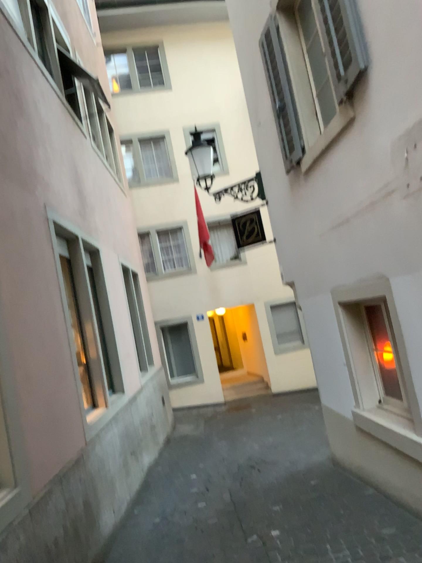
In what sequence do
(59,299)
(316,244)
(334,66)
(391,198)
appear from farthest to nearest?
(316,244), (59,299), (334,66), (391,198)

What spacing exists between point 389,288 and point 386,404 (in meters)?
1.23

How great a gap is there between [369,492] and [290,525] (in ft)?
2.71

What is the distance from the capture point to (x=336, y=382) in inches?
194

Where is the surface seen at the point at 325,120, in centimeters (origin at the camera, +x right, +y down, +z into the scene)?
(110, -147, 447)

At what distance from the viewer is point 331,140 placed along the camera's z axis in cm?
394

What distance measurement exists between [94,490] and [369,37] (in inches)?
166

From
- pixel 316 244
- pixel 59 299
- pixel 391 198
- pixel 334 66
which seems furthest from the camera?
pixel 316 244

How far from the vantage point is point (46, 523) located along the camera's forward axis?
3.09 metres

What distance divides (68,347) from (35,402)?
1159 mm

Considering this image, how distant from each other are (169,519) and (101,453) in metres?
0.91

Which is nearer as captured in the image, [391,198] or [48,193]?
[391,198]

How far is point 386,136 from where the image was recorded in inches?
119

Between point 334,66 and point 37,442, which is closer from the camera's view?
point 37,442

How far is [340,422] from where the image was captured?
488 centimetres

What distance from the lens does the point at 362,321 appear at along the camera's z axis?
4.38 m

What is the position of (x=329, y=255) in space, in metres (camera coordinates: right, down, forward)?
(1.14, -0.19, 4.47)

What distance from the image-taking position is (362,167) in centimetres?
344

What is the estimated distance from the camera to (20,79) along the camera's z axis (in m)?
4.48

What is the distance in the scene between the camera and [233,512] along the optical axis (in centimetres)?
438

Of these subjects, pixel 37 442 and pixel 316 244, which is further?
pixel 316 244

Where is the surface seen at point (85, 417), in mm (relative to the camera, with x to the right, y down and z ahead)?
(-1242, 1423, 4703)

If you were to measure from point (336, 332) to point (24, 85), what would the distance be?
392 centimetres
